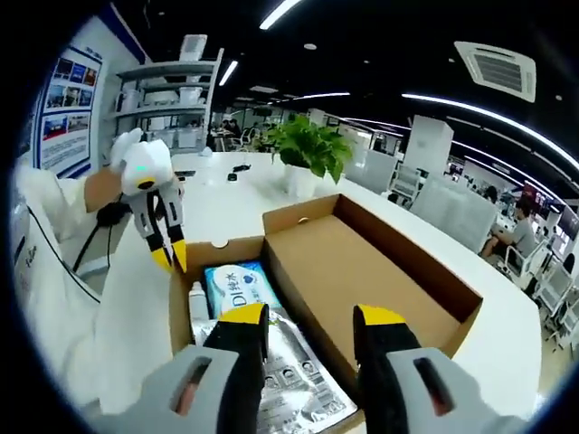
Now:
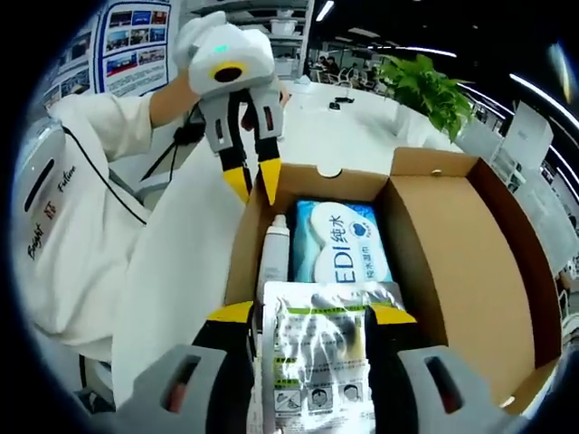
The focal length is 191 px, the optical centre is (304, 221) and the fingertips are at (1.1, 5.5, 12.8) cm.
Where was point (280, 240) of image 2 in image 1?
[200, 299]
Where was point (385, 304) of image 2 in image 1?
[275, 321]
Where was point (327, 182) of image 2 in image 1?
[221, 251]
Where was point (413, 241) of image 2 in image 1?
[287, 279]
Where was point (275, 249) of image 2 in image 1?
[197, 305]
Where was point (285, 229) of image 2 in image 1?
[201, 290]
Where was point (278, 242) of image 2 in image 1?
[198, 300]
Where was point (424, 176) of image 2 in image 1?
[294, 227]
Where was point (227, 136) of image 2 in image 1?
[149, 225]
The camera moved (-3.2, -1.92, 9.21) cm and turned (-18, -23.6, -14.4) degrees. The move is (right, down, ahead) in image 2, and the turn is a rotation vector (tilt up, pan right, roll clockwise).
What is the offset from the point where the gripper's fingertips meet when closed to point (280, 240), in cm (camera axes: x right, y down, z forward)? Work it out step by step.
Same point in image 1: (200, 299)
Lens distortion: too large to triangulate
Depth by eye ≈ 20.7 cm
Right of the camera = (x - centre x) × depth / focal length = (280 - 304) × 20.7 / 191 = -2.6 cm
Down from the camera = (y - centre y) × depth / focal length = (240 - 221) × 20.7 / 191 = 2.1 cm
Offset = (right, down, depth) - fingertips = (-2.6, 2.1, 20.7) - (1.1, 5.5, 12.8) = (-3.7, -3.4, 7.9) cm
If I closed now, would that point be between the fingertips? no
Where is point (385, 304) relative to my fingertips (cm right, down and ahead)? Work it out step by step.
Same point in image 1: (275, 321)
Lens distortion: large, but it has little effect on this depth
Corrected for the turn = (275, 321) rotated by (18, 23.6, 14.4) degrees = (339, 254)
Shift in y = 254 - 304 = -50 px
Pixels from centre = 254 - 221 = 33 px
Depth = (focal length × move down - pixels from centre × move ahead) / shift = (191 × (-1.92) - 33 × 9.21) / (-50) = (-366.72 - 303.93) / (-50) = -670.65 / (-50) = 13.4 cm
Right of the camera ≈ 6.6 cm
Down from the camera ≈ 6.7 cm
Offset = (right, down, depth) - fingertips = (6.6, 6.7, 13.4) - (1.1, 5.5, 12.8) = (5.5, 1.2, 0.6) cm
If I closed now, would that point be between the fingertips? no
